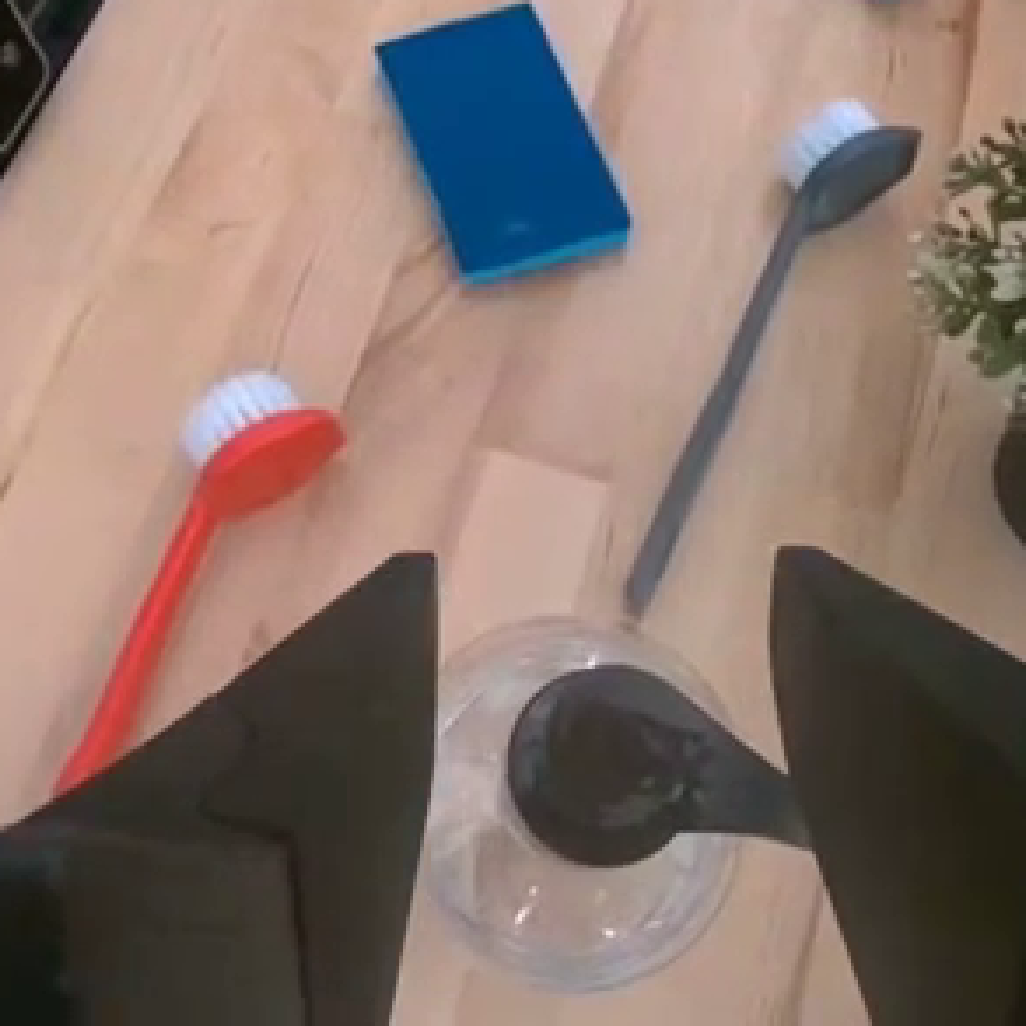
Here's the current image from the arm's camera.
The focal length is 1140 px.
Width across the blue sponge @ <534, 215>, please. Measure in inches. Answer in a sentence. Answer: To grasp the blue sponge @ <534, 215>, the gripper must open about 2.5in.
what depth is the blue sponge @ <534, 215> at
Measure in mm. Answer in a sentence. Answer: From where the picture was taken, the blue sponge @ <534, 215> is about 399mm away.
